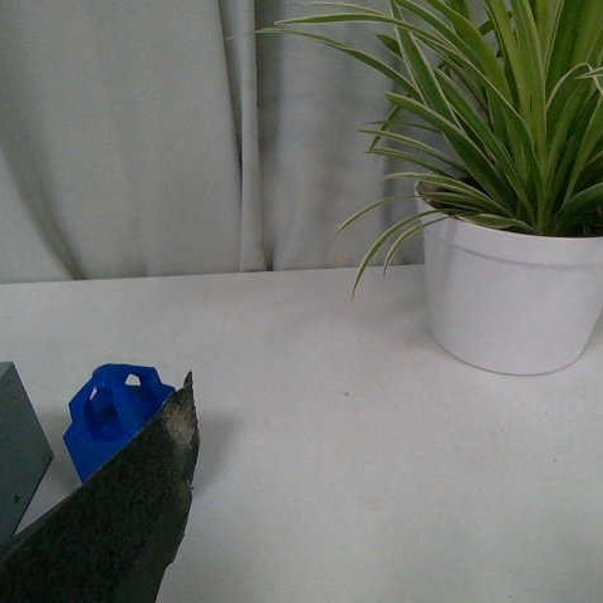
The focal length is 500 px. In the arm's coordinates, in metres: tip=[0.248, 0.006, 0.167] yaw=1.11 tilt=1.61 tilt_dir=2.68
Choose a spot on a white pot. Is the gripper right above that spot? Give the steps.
White pot: at (520, 289)
Where the gripper would land: below the image
Error right in the image ≈ 0.108 m
Error up in the image ≈ 0.245 m
Image right, in the arm's axes = (cos(yaw), sin(yaw)) = (cos(1.11), sin(1.11)) = (0.445, 0.896)
Image up, in the arm's axes = (-sin(yaw), cos(yaw)) = (-0.896, 0.445)
Move = error right × image right + error up × image up = 0.108 × (0.445, 0.896) + 0.245 × (-0.896, 0.445) = (-0.171, 0.206) m
Goal = tip + move = (0.248, 0.006) + (-0.171, 0.206) = (0.077, 0.212) m
Length of the move = √((-0.171)² + 0.206²) = 0.268 m
Lined up (within 0.02 m)? 0.268 ≥ 0.02, so no
